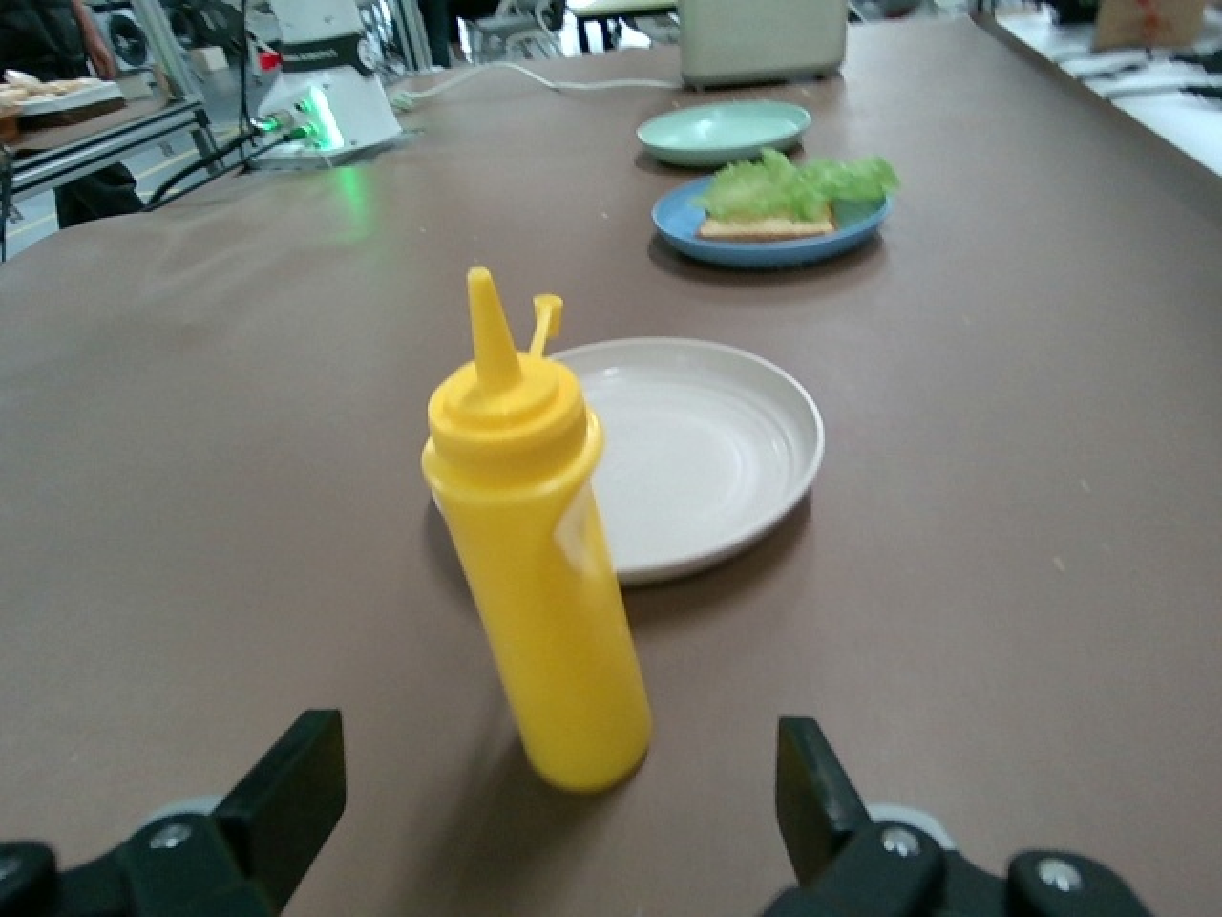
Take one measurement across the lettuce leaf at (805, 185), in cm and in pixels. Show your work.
Actual span ~ 15.4 cm
Edge pixels: (711, 185), (898, 185)
Span in the image = 898 - 711 = 187 px
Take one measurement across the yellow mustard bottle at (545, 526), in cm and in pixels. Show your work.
Actual span ~ 3.8 cm
Edge pixels: (458, 554), (596, 510)
Span in the image = sqrt((596 - 458)**2 + (554 - 510)**2) = 145 px
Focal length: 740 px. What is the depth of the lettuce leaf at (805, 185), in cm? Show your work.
Depth = focal length * actual span / span in the image = 740 * 15.4 / 187 = 60.9 cm
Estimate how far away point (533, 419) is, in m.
0.17
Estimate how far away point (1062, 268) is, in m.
0.52
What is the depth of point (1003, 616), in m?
0.29
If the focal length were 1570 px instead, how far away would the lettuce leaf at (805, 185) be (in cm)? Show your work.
Depth = focal length * actual span / span in the image = 1570 * 15.4 / 187 = 129.3 cm
